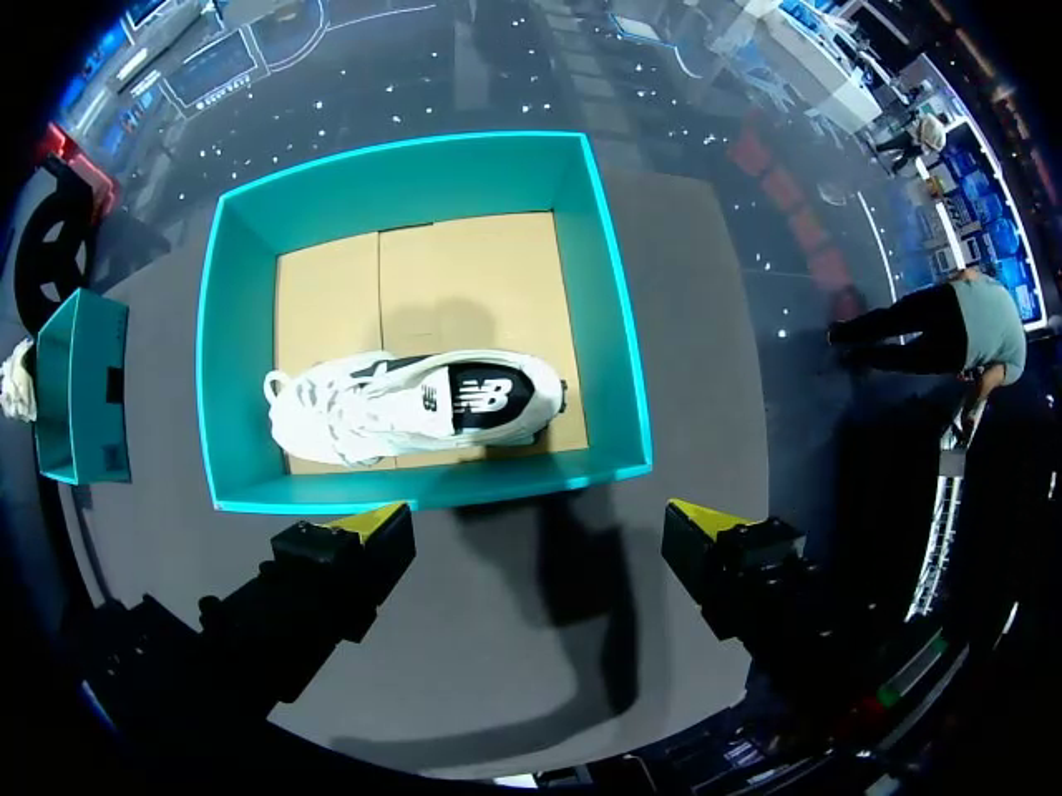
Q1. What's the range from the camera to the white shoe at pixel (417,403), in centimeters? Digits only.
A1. 26.2

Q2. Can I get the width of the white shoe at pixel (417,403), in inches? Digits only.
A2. 3.1

